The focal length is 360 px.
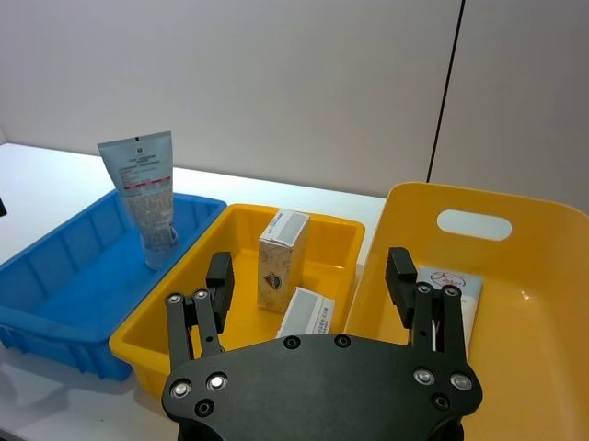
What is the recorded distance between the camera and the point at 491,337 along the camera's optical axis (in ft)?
1.184

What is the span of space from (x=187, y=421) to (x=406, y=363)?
0.221 ft

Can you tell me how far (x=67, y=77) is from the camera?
657mm

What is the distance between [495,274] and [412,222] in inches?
4.63

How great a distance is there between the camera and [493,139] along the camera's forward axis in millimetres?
486

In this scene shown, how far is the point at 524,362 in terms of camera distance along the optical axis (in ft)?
1.106

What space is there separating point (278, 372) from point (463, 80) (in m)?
0.469

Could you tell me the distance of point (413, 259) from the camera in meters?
0.443

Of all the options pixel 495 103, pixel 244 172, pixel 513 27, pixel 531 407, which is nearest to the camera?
pixel 531 407

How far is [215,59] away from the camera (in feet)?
1.802

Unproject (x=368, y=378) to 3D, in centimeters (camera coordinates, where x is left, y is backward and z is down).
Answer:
(-2.2, -10.7, 4.8)

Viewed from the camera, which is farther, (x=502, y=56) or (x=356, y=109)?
(x=356, y=109)

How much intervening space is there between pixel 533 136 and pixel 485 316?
25.4 cm

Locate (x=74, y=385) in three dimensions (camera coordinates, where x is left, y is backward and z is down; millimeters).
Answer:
(204, -329, 154)

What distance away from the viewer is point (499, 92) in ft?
1.488

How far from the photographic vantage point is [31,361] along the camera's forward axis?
13.76 inches

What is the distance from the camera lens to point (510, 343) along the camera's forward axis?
354 mm

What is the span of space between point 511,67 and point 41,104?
0.818 m

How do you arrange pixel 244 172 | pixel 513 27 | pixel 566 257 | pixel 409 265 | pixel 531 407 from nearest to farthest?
pixel 409 265 → pixel 531 407 → pixel 566 257 → pixel 513 27 → pixel 244 172

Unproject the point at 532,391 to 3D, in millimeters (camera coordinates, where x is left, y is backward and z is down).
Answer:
(-207, -314, 152)

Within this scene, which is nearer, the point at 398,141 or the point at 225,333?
the point at 225,333

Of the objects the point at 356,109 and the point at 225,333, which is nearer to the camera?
the point at 225,333

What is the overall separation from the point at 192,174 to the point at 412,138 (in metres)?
0.390
